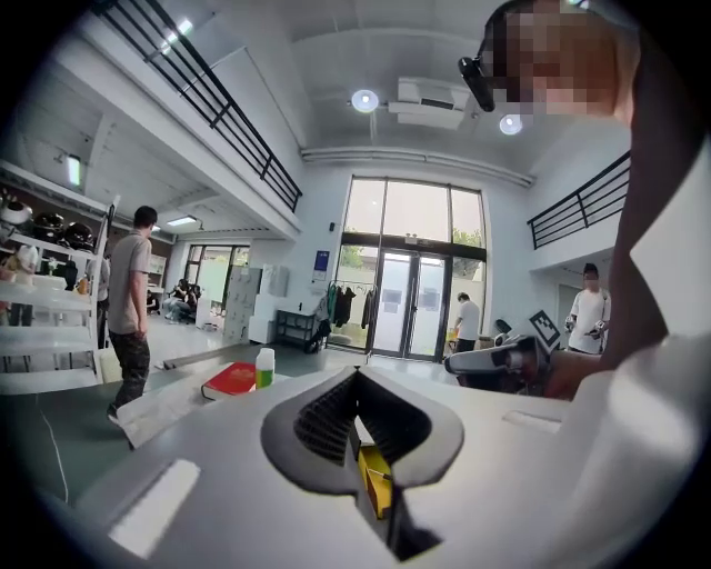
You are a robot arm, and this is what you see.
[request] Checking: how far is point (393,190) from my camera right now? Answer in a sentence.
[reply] Point (393,190) has a depth from the camera of 12.9 ft.
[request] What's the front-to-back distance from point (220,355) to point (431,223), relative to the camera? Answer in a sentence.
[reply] The difference in camera distance, point (431,223) minus point (220,355), is 4.5 ft.
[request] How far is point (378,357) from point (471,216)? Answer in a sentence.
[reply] The distance separating point (378,357) and point (471,216) is roughly 13.4 ft.
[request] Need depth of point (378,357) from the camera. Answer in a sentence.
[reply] From the look of it, point (378,357) is 11.1 ft from the camera.
